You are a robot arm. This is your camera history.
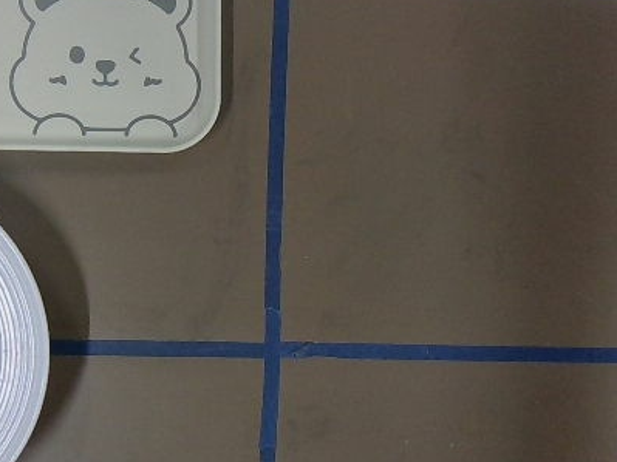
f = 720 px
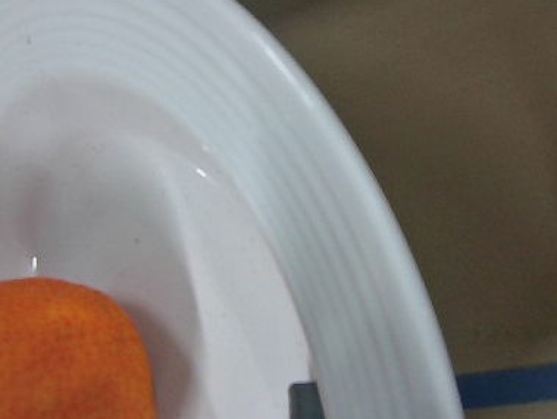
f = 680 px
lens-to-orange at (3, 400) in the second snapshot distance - 0.15 metres.
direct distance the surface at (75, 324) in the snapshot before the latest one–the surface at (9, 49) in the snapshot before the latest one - 0.18 metres.
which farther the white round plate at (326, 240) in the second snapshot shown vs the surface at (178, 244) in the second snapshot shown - The surface at (178, 244) in the second snapshot shown.
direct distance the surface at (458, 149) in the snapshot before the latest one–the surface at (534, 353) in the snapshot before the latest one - 0.14 metres.
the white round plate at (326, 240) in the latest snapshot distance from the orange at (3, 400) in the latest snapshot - 0.09 metres.
